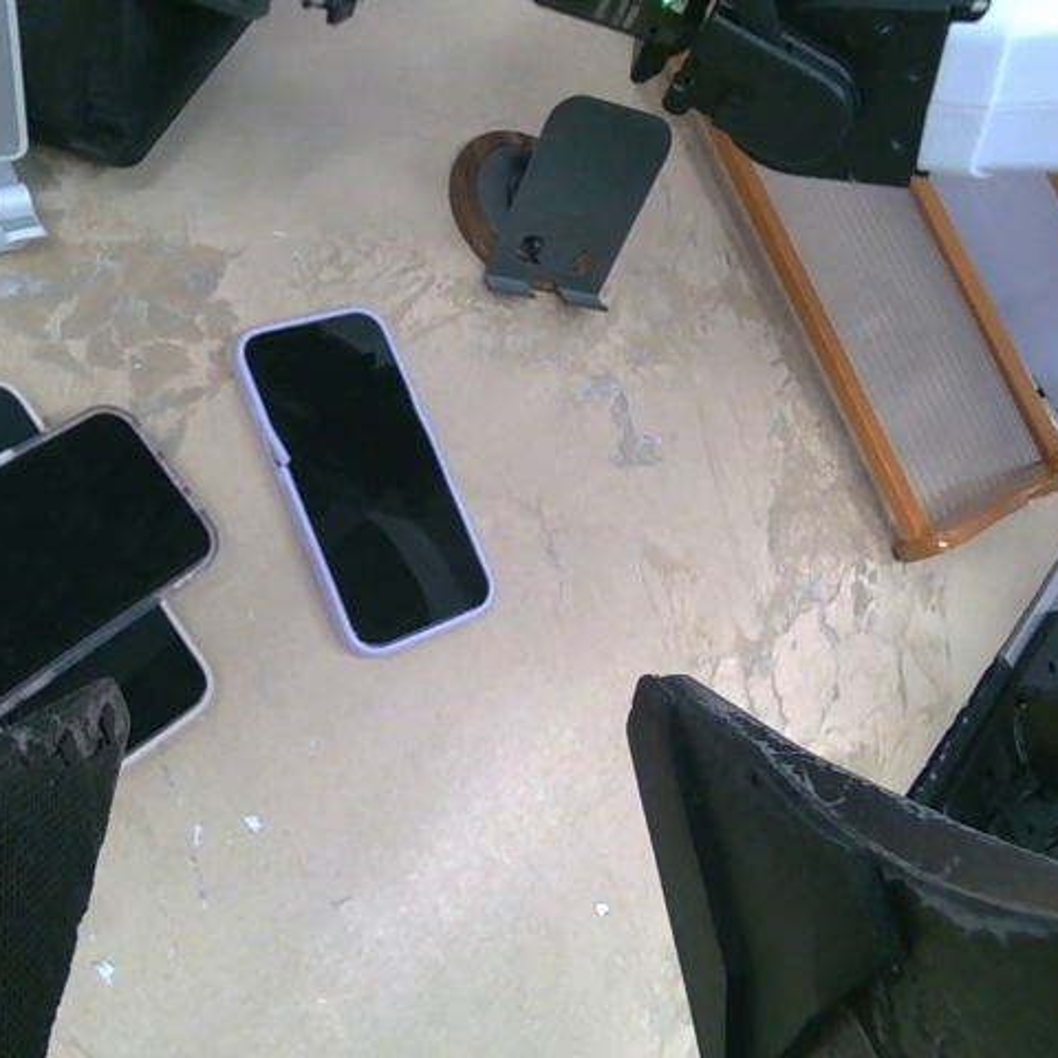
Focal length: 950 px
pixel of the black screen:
column 362, row 477
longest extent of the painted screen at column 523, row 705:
Not visible
